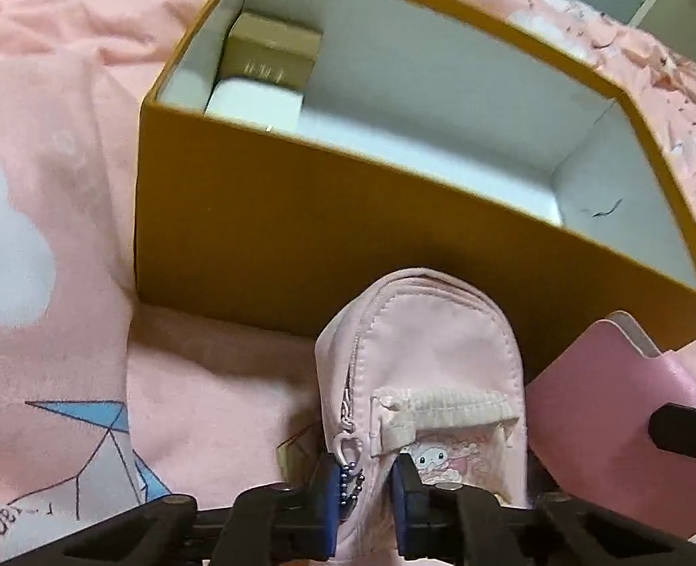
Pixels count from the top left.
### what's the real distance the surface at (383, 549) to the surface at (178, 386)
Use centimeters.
around 10.7 cm

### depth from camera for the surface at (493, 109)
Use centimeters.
around 36.8 cm

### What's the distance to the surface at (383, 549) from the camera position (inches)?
around 5.4 in

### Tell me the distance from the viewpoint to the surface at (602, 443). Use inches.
around 7.3 in

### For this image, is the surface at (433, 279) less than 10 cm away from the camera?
no

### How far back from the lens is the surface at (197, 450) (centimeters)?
around 18.1 cm

